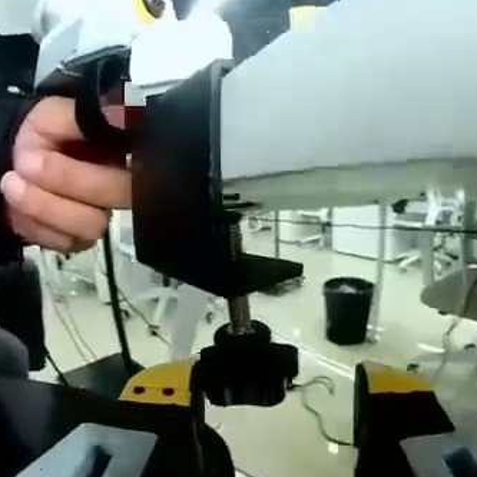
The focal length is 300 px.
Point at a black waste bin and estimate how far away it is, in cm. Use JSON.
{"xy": [347, 295], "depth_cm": 130.3}
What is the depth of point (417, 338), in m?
1.29
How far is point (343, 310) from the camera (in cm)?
132.0
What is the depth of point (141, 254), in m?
0.10
